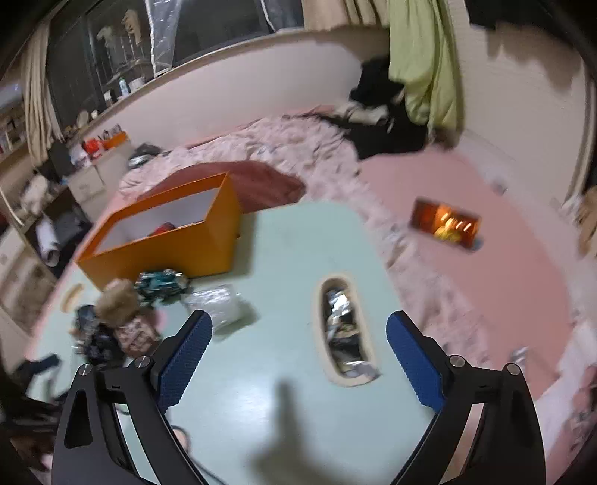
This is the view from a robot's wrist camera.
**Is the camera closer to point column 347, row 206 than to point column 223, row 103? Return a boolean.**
true

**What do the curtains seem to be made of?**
Fabric

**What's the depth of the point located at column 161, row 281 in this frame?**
21.9 centimeters

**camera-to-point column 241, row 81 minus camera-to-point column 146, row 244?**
80.9 centimeters

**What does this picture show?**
A robot-style gripper is held over a pale green table with an orange box and small packages, next to a pink bed.

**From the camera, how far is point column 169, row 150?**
107.2 centimeters

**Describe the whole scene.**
A gripper with blue pads reaches over a pale green table in a bedroom. On the table are an open orange box, some shiny wrapped packages, a bundle of soft-looking items and an oval tray. Behind it is a bed with pink bedding, below a window with curtains.

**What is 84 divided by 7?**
12

